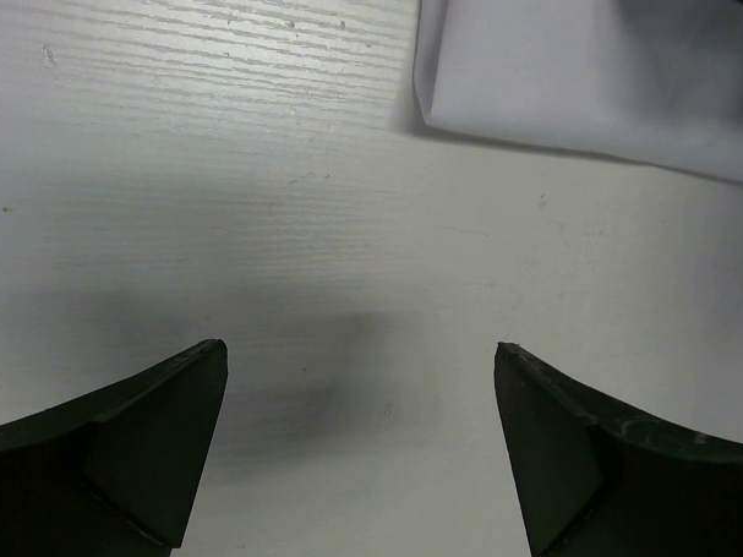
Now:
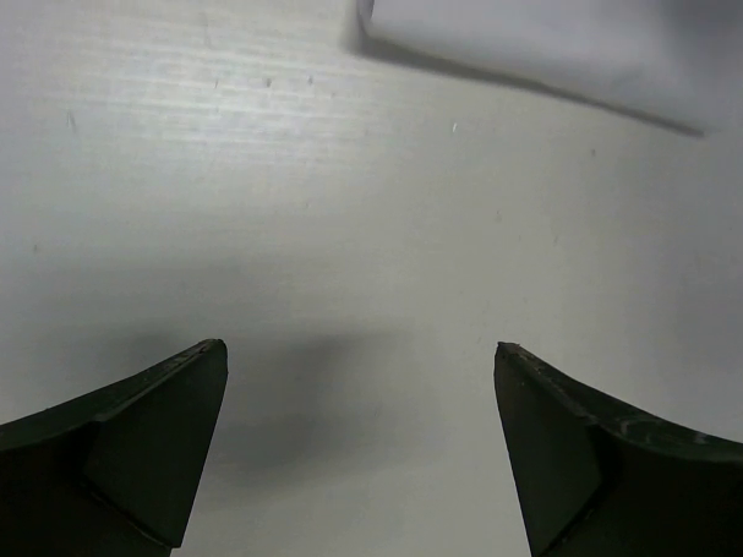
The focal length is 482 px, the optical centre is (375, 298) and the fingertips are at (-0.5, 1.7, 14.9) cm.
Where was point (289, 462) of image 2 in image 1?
[295, 440]
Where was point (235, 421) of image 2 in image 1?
[243, 394]
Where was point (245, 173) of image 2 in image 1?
[258, 134]
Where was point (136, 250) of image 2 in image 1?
[127, 216]
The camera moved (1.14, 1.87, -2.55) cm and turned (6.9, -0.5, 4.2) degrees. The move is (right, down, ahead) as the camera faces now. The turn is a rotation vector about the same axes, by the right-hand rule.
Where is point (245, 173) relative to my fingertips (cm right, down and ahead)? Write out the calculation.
Same point in image 1: (258, 134)
Lens distortion: small
Without the rotation = (258, 134) rotated by (-6.9, 0.5, -4.2) degrees = (257, 205)
Shift in y = 205 - 173 = 32 px
Pixels from centre = 205 - 298 = -93 px
Depth = (focal length * move down - pixels from centre * move ahead) / shift = (482 * 1.87 - (-93) * (-2.55)) / 32 = (901.34 - 237.15) / 32 = 664.19 / 32 = 20.8 cm
Right of the camera = (x - centre x) * depth / focal length = (245 - 375) * 20.8 / 482 = -5.6 cm
Down from the camera = (y - centre y) * depth / focal length = (173 - 298) * 20.8 / 482 = -5.4 cm
Offset = (right, down, depth) - fingertips = (-5.6, -5.4, 20.8) - (-0.5, 1.7, 14.9) = (-5.1, -7.1, 5.9) cm
Between the fingers? no
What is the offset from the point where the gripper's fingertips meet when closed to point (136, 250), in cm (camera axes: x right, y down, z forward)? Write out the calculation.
Same point in image 1: (127, 216)
Lens distortion: small
Without the rotation = (127, 216) rotated by (-6.9, 0.5, -4.2) degrees = (132, 293)
Shift in y = 293 - 250 = 43 px
Pixels from centre = 293 - 298 = -5 px
Depth = (focal length * move down - pixels from centre * move ahead) / shift = (482 * 1.87 - (-5) * (-2.55)) / 43 = (901.34 - 12.75) / 43 = 888.59 / 43 = 20.7 cm
Right of the camera = (x - centre x) * depth / focal length = (136 - 375) * 20.7 / 482 = -10.3 cm
Down from the camera = (y - centre y) * depth / focal length = (250 - 298) * 20.7 / 482 = -2.1 cm
Offset = (right, down, depth) - fingertips = (-10.3, -2.1, 20.7) - (-0.5, 1.7, 14.9) = (-9.8, -3.8, 5.8) cm
Between the fingers? no
